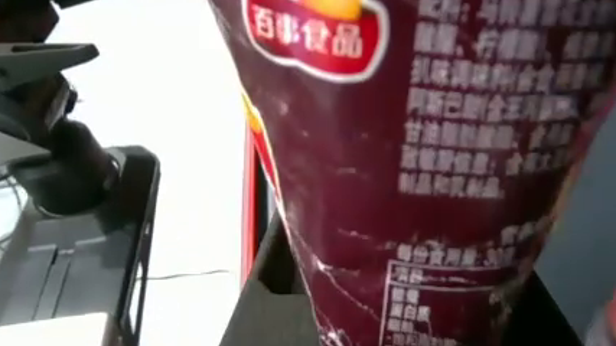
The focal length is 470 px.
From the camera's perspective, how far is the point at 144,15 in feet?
8.664

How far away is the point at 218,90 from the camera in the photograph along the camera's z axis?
1977mm

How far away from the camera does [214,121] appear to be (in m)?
1.861

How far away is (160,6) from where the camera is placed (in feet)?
8.655

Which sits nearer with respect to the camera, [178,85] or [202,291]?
[202,291]

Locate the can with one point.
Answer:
(456, 127)

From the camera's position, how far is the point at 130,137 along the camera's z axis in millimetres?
1976

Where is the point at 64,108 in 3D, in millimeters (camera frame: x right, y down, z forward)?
(-234, -62, 467)

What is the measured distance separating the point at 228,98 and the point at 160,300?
85.1 centimetres

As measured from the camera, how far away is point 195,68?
2137 millimetres

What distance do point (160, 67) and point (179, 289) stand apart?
122.0 centimetres

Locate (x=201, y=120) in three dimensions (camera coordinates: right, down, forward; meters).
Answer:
(-0.420, -0.210, 1.895)

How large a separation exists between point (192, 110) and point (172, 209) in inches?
19.42

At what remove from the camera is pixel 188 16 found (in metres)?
2.464

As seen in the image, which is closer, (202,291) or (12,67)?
(12,67)

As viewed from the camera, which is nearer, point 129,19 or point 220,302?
point 220,302

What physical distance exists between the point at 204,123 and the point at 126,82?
0.625m

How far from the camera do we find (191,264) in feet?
4.807
